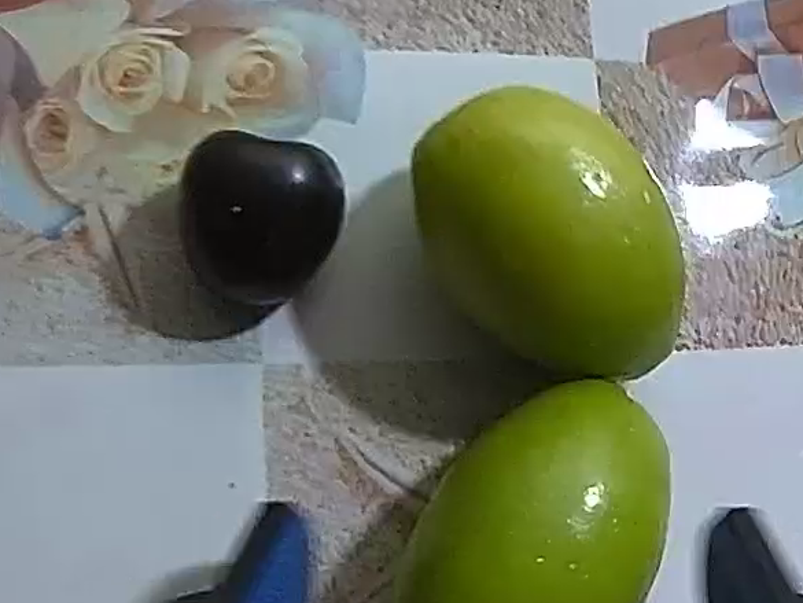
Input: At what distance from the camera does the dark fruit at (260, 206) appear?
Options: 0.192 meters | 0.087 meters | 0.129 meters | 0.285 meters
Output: 0.129 meters
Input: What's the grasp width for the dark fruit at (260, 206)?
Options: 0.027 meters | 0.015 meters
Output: 0.027 meters
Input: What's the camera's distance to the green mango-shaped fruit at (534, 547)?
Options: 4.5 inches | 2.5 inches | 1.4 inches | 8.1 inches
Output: 4.5 inches
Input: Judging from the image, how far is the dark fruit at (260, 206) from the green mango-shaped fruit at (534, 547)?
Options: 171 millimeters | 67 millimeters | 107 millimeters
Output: 67 millimeters
